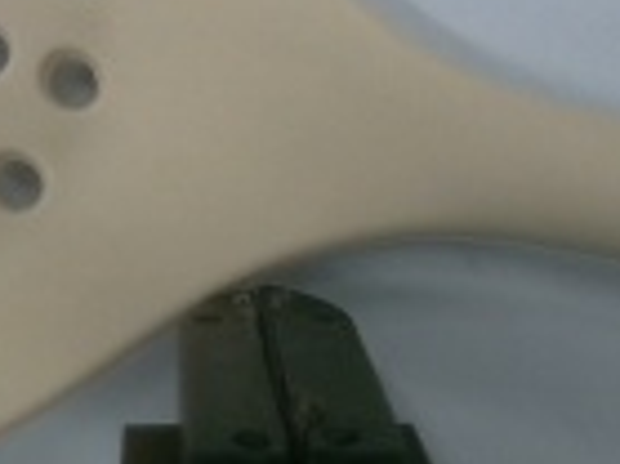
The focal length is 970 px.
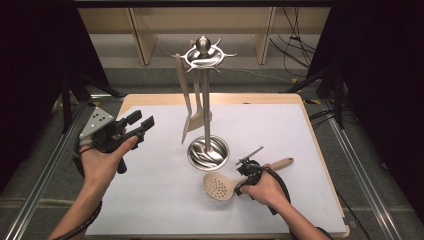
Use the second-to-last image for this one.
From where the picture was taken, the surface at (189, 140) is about 14 centimetres away.
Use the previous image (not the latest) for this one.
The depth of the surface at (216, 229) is 13 centimetres.
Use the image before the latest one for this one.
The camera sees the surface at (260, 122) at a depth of 13 centimetres.
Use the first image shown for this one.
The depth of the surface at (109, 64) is 14 centimetres.
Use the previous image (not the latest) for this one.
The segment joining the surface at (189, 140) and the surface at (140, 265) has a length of 2 centimetres.
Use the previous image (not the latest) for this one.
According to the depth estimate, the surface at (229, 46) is 14 centimetres from the camera.
